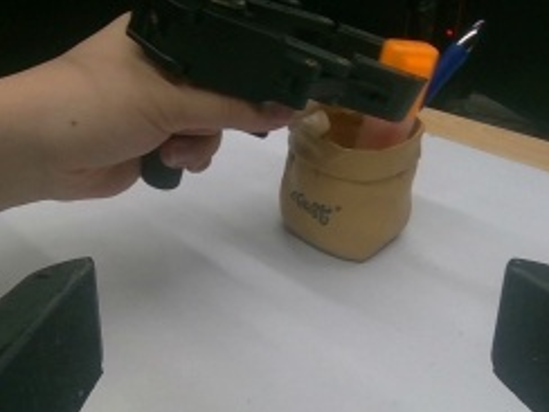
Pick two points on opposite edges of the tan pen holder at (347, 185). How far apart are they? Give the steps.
Real size ≈ 7.6 cm
Edge pixels: (284, 175), (411, 195)
Size in pixels = √((411 - 284)² + (195 - 175)²) = 129 px
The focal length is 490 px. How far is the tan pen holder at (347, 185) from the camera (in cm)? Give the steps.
Distance = focal length × real size / size in pixels = 490 × 7.6 / 129 = 28.9 cm
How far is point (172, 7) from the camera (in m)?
0.195
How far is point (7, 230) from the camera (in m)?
0.346
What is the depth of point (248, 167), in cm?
40.4
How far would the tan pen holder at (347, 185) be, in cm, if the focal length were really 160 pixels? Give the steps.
Distance = focal length × real size / size in pixels = 160 × 7.6 / 129 = 9.4 cm
